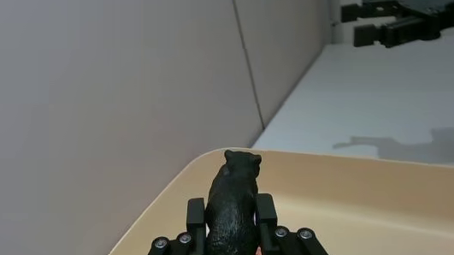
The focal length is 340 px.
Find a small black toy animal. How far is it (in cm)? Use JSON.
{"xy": [232, 238], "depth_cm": 15.5}
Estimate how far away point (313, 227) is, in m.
0.40
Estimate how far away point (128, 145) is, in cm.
35.7
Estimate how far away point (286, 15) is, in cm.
72.1
